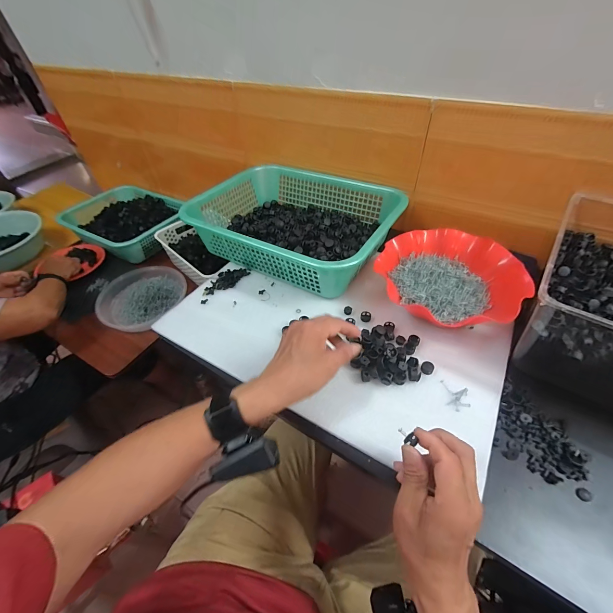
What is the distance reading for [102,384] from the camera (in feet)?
3.169

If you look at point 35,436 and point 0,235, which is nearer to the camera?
point 35,436

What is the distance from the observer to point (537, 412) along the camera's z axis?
0.391m

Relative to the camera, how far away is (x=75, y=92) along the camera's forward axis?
3.285ft

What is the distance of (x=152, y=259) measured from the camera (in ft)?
3.389

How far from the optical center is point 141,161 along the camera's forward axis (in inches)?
46.46

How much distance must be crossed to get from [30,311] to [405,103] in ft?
2.941

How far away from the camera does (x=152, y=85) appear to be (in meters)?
0.936

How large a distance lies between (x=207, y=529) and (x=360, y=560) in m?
0.251

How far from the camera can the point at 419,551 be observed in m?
0.261

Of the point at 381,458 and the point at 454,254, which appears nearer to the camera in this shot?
the point at 381,458

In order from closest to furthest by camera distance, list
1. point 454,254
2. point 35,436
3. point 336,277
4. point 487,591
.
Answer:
point 336,277 < point 454,254 < point 487,591 < point 35,436

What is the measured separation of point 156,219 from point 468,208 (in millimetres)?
998

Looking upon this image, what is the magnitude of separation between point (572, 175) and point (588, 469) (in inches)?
17.90

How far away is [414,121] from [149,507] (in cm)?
70.2

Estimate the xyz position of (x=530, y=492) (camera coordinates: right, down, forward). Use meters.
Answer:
(0.248, 0.206, 0.335)

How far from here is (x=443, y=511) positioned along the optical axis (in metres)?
0.254

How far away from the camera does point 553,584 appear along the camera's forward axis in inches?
11.34

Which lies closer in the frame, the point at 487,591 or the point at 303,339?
the point at 303,339

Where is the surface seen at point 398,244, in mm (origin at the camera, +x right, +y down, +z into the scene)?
(170, -114, 558)

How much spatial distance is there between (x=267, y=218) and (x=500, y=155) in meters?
0.472

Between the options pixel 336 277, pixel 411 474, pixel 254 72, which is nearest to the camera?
pixel 411 474

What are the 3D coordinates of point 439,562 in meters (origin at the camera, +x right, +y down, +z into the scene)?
(0.112, 0.214, 0.253)
